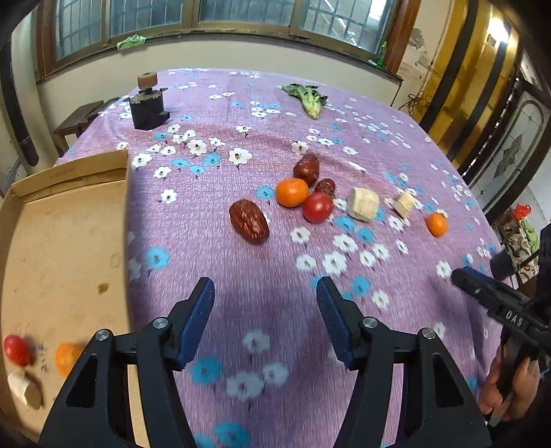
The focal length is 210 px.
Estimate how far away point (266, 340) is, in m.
0.14
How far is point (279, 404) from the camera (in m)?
0.11
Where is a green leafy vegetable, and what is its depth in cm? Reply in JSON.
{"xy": [312, 101], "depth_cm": 38.5}
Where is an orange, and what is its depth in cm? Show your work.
Position in the image: (291, 192)
Endpoints: (275, 194), (308, 190)
Size in pixels = sqrt((308 - 275)^2 + (194 - 190)^2) = 33 px
Physical size: about 3.3 cm
Depth = focal length * physical size / size in pixels = 210 * 3.3 / 33 = 21.0 cm
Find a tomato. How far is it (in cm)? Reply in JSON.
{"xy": [316, 209], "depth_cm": 20.2}
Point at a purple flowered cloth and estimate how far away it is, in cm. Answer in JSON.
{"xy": [267, 382], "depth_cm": 12.3}
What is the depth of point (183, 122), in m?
0.29
